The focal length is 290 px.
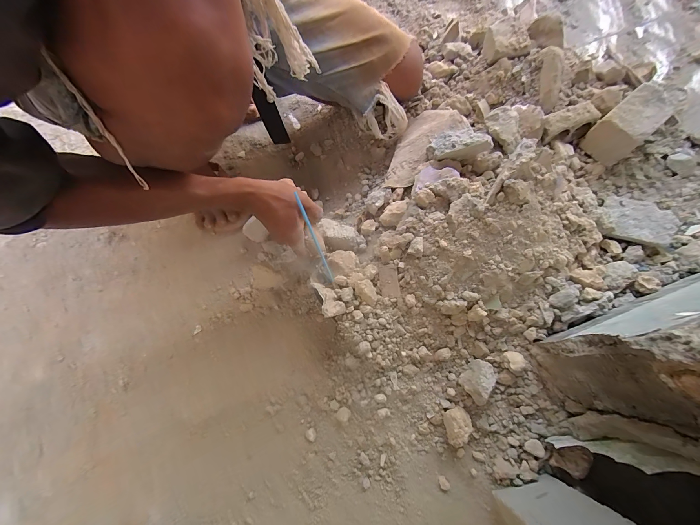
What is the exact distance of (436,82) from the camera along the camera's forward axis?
56.9 cm

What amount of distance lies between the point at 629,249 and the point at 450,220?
1.166 ft

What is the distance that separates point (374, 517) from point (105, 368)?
483 mm

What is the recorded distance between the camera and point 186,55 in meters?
0.174

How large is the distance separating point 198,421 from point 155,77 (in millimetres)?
469

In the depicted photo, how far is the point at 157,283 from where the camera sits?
551 millimetres

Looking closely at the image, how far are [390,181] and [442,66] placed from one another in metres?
0.283

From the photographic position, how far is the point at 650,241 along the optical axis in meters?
0.487

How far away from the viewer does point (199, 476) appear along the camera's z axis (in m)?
0.429

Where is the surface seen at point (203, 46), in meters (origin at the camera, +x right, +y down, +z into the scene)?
(-0.087, -0.128, 0.174)

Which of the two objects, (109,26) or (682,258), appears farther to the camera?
(682,258)

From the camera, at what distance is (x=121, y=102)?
0.195 metres

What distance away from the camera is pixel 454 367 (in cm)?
44.9

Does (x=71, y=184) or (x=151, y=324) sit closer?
(x=71, y=184)

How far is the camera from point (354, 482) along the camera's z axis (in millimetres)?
424

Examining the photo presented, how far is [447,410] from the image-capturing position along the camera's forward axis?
428 millimetres

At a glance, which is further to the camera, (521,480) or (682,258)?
(682,258)

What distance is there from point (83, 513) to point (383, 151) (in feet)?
2.422

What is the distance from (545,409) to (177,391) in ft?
1.800

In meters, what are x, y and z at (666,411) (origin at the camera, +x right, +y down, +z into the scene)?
(0.276, 0.130, 0.257)

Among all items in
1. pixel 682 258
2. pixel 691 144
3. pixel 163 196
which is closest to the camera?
pixel 163 196

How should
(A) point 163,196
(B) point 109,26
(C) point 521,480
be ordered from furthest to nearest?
(C) point 521,480, (A) point 163,196, (B) point 109,26

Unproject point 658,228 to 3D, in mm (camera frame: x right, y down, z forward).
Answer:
(509, -55, 485)
